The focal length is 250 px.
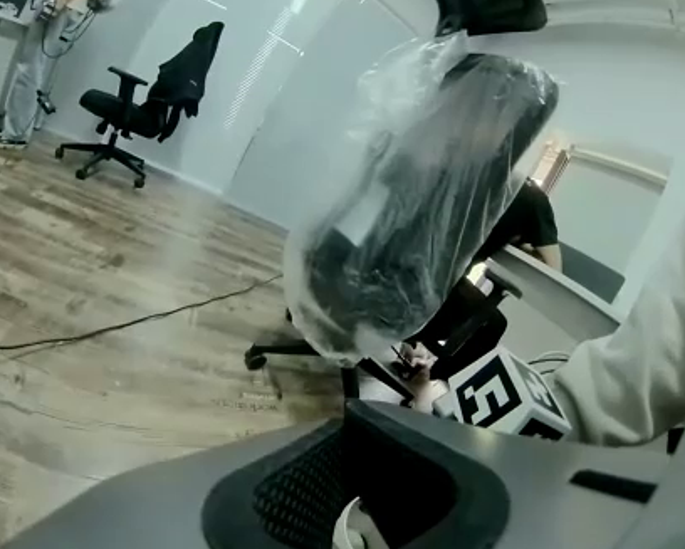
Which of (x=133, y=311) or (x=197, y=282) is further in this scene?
(x=197, y=282)

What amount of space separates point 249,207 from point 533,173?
2.375 metres

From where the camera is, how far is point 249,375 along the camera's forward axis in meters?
0.735

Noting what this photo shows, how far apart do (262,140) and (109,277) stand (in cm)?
178.0

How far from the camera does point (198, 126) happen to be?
179.2cm

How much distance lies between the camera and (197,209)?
1.669 metres

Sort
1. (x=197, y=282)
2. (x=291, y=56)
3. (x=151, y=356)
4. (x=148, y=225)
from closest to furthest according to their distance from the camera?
(x=151, y=356) < (x=197, y=282) < (x=148, y=225) < (x=291, y=56)

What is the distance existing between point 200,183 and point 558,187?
279.4cm

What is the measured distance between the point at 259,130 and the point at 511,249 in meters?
2.112

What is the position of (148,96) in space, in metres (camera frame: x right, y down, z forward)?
(-1.227, -1.133, 1.190)

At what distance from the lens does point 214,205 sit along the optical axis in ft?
6.325

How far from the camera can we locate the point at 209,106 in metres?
1.739

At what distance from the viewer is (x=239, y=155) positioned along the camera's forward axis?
202.6 centimetres

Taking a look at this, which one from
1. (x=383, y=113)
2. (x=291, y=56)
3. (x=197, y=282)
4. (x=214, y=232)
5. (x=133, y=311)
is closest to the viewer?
(x=383, y=113)

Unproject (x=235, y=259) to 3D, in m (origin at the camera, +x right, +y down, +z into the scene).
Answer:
(-0.594, -0.086, 1.358)

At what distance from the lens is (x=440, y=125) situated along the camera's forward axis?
45.8 cm

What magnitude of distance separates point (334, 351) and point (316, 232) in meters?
0.304

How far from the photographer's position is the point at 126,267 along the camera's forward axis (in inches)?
31.20

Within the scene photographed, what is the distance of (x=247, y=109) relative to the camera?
186.2 cm

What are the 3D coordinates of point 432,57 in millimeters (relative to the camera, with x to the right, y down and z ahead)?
(190, -464, 431)

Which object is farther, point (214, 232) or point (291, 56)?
point (291, 56)

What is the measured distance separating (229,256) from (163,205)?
2.029 ft
